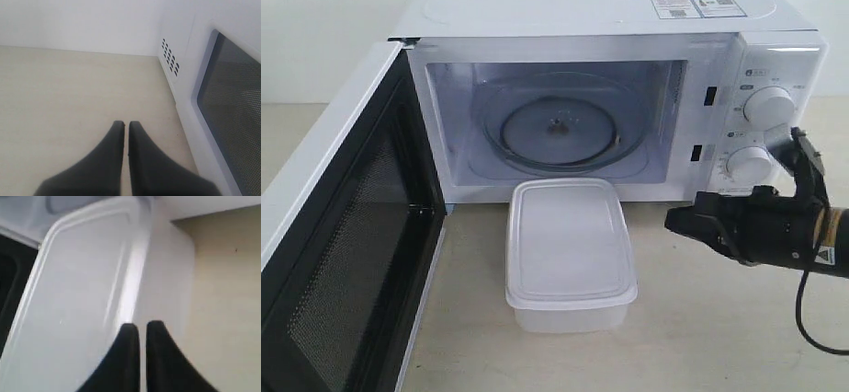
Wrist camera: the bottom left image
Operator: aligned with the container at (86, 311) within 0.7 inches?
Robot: Nope.
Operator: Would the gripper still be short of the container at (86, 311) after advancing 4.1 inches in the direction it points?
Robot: Nope.
